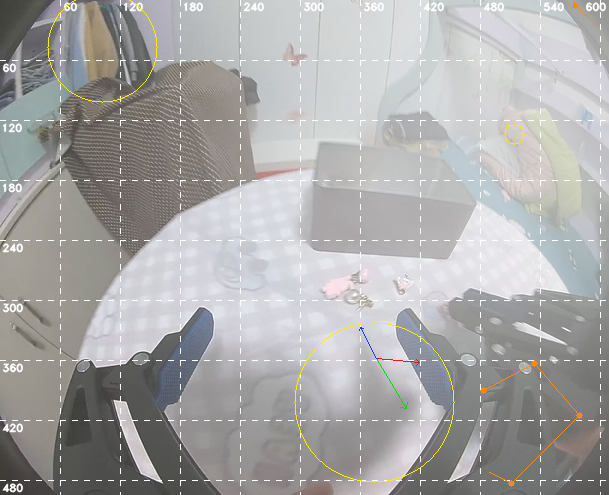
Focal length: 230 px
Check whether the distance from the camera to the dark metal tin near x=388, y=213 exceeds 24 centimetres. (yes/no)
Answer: No
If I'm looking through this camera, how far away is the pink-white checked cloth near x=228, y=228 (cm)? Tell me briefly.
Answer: 23.3 centimetres.
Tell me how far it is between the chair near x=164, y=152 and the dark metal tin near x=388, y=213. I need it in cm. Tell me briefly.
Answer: Estimated: 52.4 centimetres.
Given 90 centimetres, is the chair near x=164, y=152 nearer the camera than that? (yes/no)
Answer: Yes
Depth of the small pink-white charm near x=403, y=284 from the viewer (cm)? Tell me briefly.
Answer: 17.6 centimetres from the camera.
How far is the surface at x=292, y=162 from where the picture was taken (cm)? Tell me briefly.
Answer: Maybe 101.7 centimetres.
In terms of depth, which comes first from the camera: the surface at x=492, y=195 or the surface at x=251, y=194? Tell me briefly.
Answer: It looks like the surface at x=251, y=194 is nearer.
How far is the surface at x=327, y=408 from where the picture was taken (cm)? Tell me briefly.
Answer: 11.9 centimetres or so.
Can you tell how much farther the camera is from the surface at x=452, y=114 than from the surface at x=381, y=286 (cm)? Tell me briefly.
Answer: Depth difference is 94.3 centimetres.
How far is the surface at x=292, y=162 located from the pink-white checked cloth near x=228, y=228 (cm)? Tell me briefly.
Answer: Estimated: 86.2 centimetres.
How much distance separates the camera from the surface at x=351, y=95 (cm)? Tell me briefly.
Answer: Close to 107.3 centimetres.
